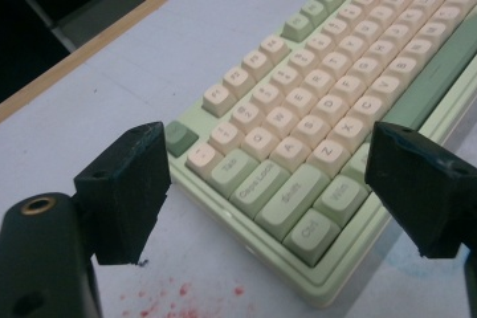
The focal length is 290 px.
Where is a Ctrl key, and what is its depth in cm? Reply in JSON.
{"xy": [312, 235], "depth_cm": 13.0}
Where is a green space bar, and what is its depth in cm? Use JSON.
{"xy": [415, 104], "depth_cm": 15.7}
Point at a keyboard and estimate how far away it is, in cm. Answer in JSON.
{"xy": [365, 61], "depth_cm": 18.2}
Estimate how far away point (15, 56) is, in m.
1.30
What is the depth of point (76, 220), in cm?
6.7
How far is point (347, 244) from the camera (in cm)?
13.1
